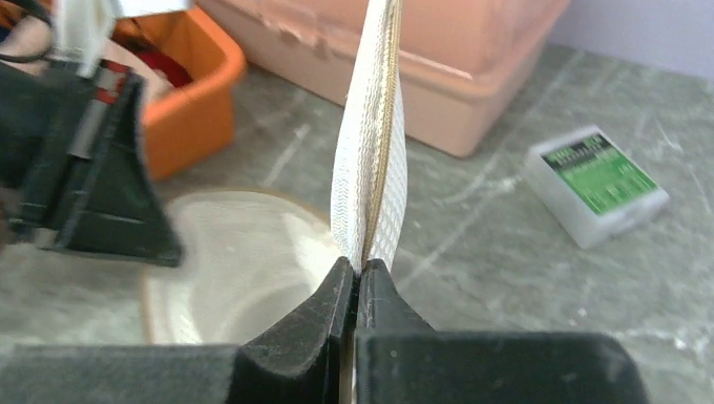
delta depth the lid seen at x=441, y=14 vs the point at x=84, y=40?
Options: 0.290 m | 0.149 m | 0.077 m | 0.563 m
0.149 m
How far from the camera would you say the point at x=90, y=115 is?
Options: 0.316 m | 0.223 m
0.223 m
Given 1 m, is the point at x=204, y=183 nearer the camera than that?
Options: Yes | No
Yes
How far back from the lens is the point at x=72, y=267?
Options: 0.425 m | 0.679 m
0.425 m
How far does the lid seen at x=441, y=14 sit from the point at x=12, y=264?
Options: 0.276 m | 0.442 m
0.442 m
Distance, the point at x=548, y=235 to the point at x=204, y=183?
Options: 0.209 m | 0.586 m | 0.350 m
0.350 m
